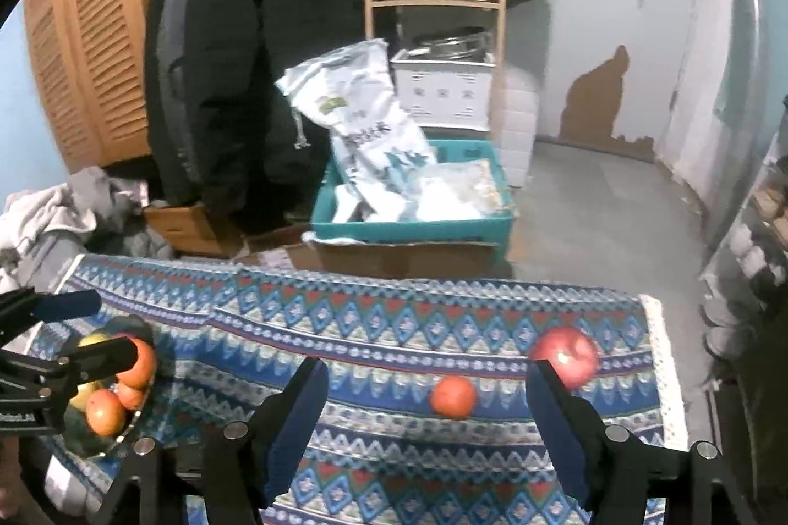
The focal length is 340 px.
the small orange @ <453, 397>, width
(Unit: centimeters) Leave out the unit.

4.5

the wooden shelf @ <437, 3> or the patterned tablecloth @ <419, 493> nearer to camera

patterned tablecloth

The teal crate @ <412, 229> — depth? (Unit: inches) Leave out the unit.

22.1

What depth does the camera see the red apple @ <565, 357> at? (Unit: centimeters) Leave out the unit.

31.3

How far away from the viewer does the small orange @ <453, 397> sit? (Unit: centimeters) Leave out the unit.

31.7

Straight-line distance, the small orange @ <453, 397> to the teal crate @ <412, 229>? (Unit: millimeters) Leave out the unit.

318

